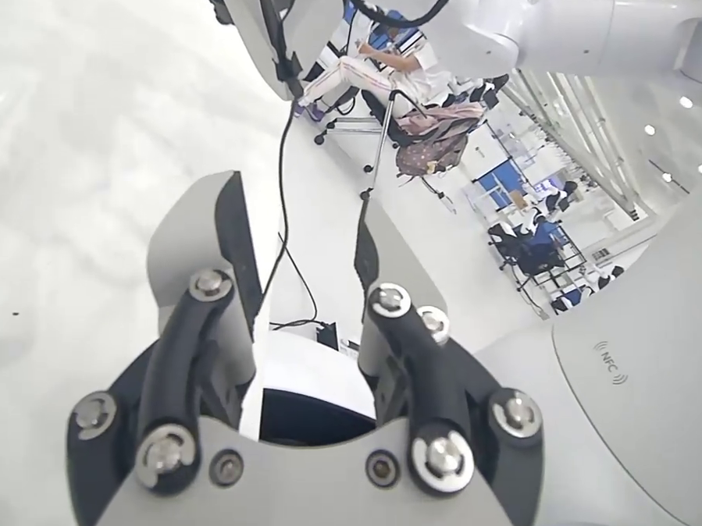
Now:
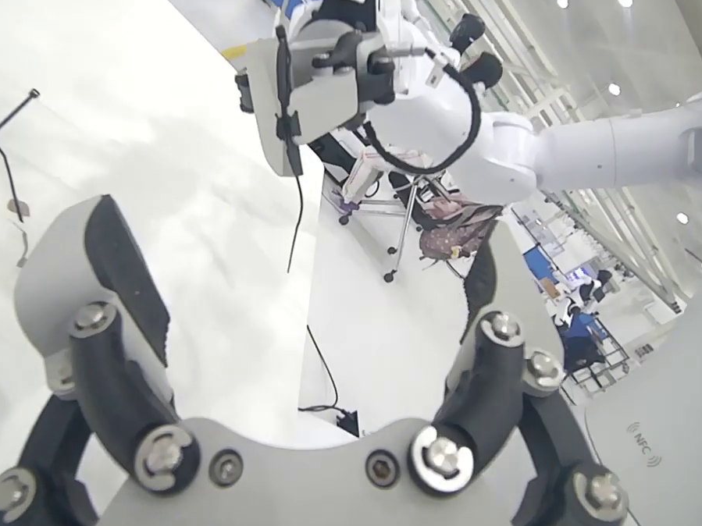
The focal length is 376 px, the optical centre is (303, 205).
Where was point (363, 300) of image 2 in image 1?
[341, 218]
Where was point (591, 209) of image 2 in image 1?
[563, 122]
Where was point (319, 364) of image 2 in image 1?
[297, 280]
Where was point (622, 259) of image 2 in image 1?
[588, 170]
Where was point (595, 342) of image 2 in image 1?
[556, 248]
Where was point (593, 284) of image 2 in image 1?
[559, 195]
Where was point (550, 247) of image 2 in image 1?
[522, 159]
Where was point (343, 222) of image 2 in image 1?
[319, 141]
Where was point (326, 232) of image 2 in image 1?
[300, 152]
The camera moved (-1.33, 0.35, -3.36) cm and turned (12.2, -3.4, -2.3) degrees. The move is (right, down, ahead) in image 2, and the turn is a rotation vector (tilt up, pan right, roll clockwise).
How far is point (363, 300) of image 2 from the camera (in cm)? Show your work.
In image 1: (341, 218)
Lens distortion: small
With the camera's turn undone = (341, 218) rotated by (-12.2, 3.4, 2.3) degrees = (363, 303)
Parallax in y = 303 - 300 = 3 px, too small to triangulate
Depth ≈ 204.8 cm
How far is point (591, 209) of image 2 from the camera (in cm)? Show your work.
In image 1: (563, 122)
Lens distortion: too large to triangulate
Depth ≈ 494.4 cm
